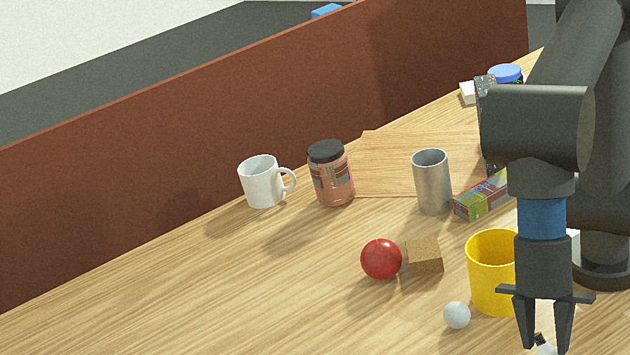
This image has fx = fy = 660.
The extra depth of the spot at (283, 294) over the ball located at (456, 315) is 180 mm.
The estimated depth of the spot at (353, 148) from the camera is 1508 mm.
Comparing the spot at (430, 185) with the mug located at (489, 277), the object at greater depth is the spot at (430, 185).
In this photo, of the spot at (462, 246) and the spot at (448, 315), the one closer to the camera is the spot at (448, 315).
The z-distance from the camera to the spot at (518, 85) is 685 mm.
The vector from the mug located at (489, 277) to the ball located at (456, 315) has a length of 73 mm.
